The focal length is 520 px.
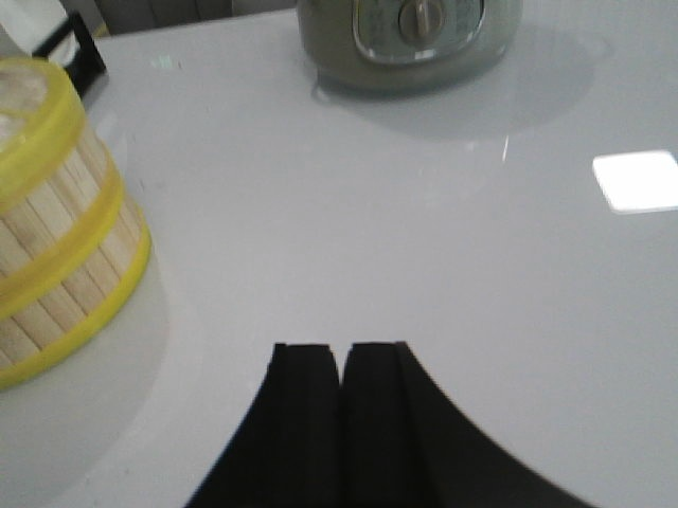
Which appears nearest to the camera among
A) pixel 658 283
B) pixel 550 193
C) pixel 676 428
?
pixel 676 428

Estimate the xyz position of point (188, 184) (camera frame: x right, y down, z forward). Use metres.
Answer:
(-0.145, -0.056, 0.514)

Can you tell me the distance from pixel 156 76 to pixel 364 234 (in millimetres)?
453

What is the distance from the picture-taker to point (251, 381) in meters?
0.34

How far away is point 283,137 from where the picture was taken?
549 mm

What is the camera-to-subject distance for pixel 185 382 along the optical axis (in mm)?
346

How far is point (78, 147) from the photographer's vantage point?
36.2 centimetres

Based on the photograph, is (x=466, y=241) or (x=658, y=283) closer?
(x=658, y=283)

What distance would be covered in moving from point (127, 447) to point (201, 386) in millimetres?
54

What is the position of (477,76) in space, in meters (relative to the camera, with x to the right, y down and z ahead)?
(0.154, -0.180, 0.571)

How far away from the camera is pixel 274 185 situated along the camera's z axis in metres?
0.49

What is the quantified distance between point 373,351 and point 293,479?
43mm

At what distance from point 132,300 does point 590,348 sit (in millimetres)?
325

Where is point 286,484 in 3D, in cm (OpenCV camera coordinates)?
(-0.7, 3.4, 7.3)

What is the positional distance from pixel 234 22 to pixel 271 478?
822 mm

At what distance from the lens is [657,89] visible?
1.656 ft

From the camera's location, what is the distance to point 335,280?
1.255 ft

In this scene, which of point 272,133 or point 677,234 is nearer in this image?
point 677,234

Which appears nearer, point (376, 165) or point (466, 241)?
point (466, 241)

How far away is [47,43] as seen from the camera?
0.63 metres

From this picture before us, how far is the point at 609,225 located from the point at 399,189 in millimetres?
161

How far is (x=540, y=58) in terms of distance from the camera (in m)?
0.58

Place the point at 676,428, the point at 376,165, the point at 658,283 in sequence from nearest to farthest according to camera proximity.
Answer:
the point at 676,428 → the point at 658,283 → the point at 376,165
